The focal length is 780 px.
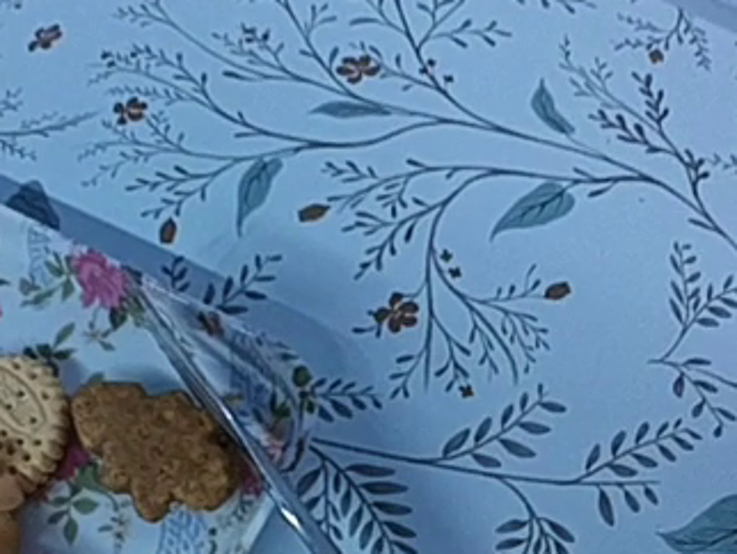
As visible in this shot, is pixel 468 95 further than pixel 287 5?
No

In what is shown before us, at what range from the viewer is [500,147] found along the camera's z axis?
270 mm

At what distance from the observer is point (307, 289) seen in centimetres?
24.7

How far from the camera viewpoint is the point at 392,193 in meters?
0.26

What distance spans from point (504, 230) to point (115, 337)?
130mm

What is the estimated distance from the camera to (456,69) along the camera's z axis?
0.29 metres

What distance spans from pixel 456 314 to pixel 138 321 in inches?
3.94

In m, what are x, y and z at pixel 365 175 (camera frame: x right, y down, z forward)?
(-0.001, -0.035, 0.267)

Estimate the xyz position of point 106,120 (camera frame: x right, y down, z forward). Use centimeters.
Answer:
(-10.2, -6.3, 29.2)

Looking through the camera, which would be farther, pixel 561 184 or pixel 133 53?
pixel 133 53

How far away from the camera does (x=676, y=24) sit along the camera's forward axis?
11.73 inches

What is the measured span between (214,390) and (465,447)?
74 mm

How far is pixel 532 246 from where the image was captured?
0.817 ft

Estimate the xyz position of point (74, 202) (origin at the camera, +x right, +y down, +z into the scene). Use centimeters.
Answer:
(-10.7, -2.9, 27.3)

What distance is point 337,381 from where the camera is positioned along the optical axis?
0.755ft

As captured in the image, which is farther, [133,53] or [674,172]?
[133,53]

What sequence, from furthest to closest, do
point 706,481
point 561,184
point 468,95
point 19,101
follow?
point 19,101 > point 468,95 > point 561,184 > point 706,481

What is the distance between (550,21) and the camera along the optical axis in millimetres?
301

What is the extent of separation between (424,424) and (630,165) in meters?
0.12

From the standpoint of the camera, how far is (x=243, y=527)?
207mm

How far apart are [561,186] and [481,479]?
0.10 m

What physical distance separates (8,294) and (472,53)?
19.3 cm

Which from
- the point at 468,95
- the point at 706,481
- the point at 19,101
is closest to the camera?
the point at 706,481
